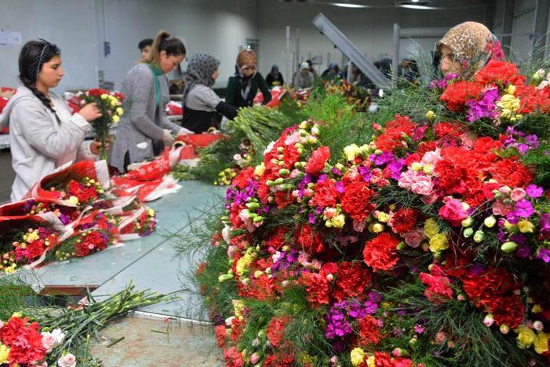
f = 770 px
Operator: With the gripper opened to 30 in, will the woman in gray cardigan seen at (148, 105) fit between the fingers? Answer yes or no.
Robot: Yes.
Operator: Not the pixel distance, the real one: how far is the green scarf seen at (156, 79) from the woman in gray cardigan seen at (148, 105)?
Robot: 17.5 cm.
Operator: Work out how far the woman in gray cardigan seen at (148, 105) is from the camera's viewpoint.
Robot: 489.3 cm.
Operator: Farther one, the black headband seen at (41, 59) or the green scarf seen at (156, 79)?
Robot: The green scarf.
